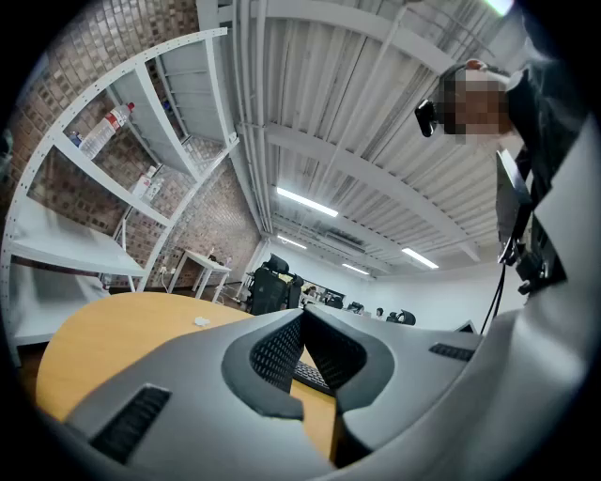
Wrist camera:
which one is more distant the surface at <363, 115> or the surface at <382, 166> the surface at <382, 166>
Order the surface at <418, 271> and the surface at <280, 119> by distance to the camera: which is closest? the surface at <280, 119>
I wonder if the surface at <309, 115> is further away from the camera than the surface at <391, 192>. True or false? false
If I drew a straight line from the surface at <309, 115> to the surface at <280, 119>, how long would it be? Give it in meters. approx. 0.43 metres
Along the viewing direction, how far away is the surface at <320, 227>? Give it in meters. approx. 4.17 metres
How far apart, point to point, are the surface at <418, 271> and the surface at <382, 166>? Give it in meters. approx. 3.57 metres
